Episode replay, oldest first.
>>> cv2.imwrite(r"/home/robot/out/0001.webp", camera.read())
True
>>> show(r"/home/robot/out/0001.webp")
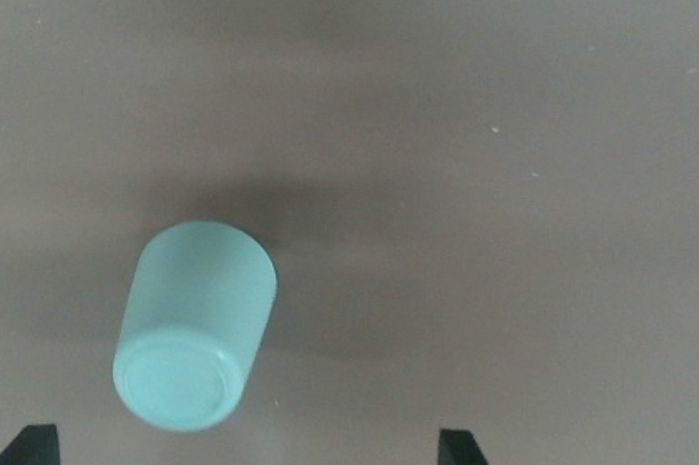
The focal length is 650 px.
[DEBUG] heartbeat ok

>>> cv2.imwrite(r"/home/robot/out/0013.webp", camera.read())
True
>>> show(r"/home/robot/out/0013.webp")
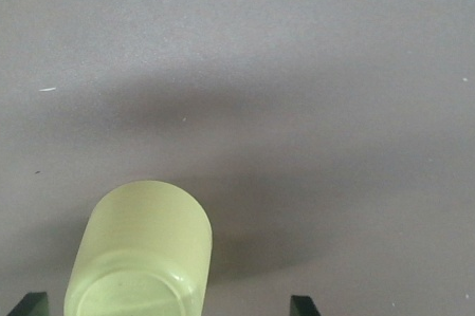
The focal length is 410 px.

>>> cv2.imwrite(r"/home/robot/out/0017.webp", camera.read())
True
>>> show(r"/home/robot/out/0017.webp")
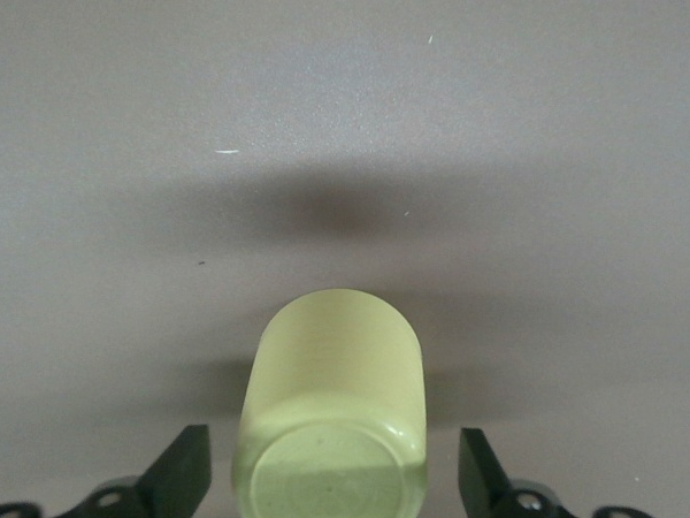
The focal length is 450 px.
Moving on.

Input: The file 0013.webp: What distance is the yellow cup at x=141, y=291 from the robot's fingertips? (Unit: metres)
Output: About 0.014 meters straight-line.
